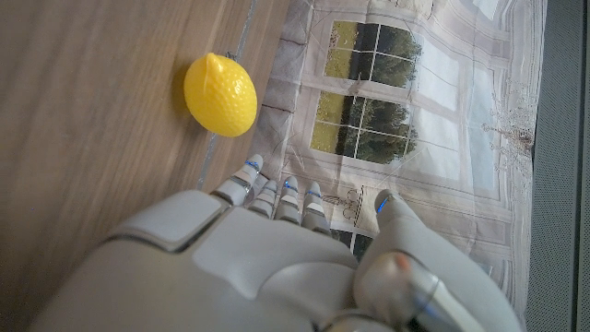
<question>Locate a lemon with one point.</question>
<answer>(219, 94)</answer>
